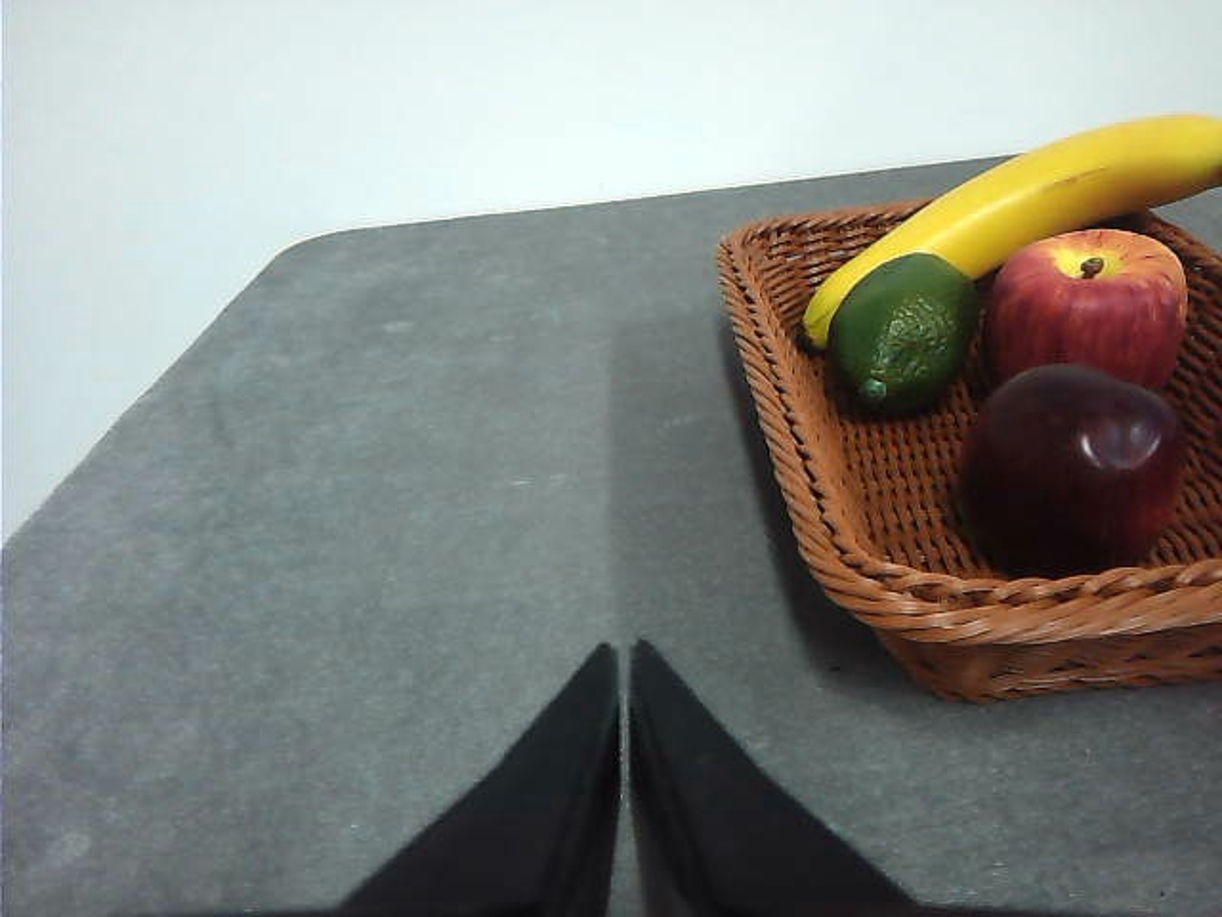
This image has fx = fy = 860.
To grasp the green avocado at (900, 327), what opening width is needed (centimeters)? around 5.3 cm
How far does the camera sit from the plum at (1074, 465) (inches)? around 9.6 in
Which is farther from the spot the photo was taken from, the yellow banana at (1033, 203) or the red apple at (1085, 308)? the yellow banana
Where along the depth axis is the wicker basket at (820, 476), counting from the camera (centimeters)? around 25.3 cm
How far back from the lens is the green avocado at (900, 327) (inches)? around 13.3 in
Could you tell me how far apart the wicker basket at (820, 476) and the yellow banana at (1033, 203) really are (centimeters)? around 21.1 cm
